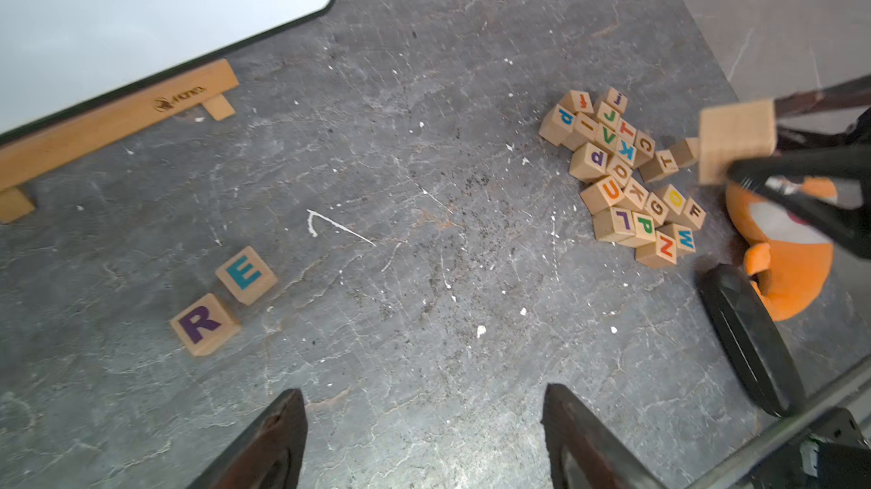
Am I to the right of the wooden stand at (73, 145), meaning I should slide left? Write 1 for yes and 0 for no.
1
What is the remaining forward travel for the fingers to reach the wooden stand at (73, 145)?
0.155 m
